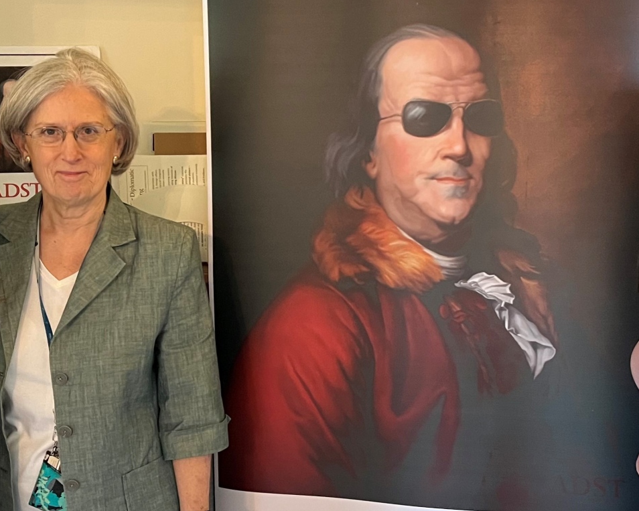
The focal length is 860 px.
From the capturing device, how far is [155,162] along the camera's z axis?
2310mm

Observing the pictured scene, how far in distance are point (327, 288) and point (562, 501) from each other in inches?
25.2

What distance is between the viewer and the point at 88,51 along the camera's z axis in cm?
219

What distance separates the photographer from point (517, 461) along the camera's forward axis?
176 centimetres

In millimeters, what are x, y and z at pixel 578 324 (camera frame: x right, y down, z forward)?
(511, 137, 1720)

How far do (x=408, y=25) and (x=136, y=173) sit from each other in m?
0.93

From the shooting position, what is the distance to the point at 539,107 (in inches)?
66.2

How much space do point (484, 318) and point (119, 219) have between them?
75cm

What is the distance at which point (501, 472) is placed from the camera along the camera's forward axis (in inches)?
69.4

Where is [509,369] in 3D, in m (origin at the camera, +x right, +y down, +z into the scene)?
(0.38, 0.23, 1.74)

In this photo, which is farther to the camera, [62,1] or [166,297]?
[62,1]

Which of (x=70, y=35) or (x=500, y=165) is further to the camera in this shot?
(x=70, y=35)

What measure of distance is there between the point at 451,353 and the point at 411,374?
0.09 m

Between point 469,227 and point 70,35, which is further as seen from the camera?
point 70,35

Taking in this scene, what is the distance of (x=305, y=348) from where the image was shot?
1800 millimetres

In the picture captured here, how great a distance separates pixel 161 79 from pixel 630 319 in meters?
1.33

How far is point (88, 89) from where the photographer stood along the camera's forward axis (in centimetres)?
152

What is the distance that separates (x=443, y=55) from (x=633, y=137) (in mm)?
397

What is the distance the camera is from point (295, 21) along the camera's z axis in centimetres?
173

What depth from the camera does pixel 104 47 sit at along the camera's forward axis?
2.26 metres

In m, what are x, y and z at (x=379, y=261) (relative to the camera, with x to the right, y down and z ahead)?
(0.12, 0.01, 1.76)
